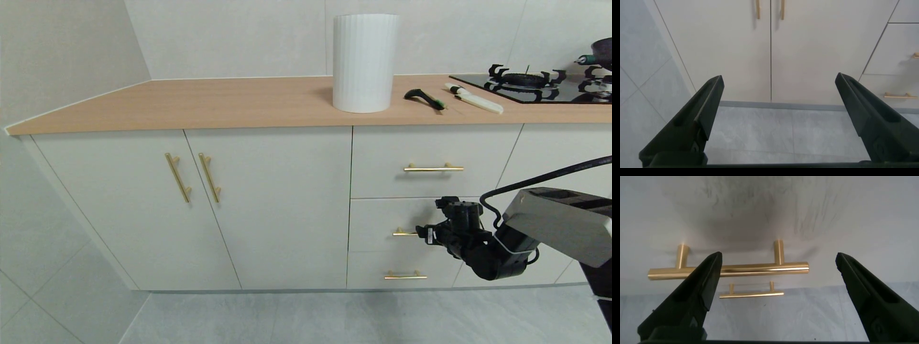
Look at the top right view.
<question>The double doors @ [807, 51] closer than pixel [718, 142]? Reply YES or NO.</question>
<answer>YES</answer>
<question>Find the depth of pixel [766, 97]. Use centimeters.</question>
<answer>About 80.3 cm from the camera.</answer>
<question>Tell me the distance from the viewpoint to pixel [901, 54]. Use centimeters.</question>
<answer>About 59.5 cm from the camera.</answer>
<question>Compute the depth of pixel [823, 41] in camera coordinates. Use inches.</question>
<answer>Its depth is about 22.5 in.</answer>
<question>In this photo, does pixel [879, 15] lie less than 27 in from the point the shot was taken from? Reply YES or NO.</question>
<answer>YES</answer>
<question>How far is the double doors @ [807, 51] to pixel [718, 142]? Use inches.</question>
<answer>~24.5 in</answer>
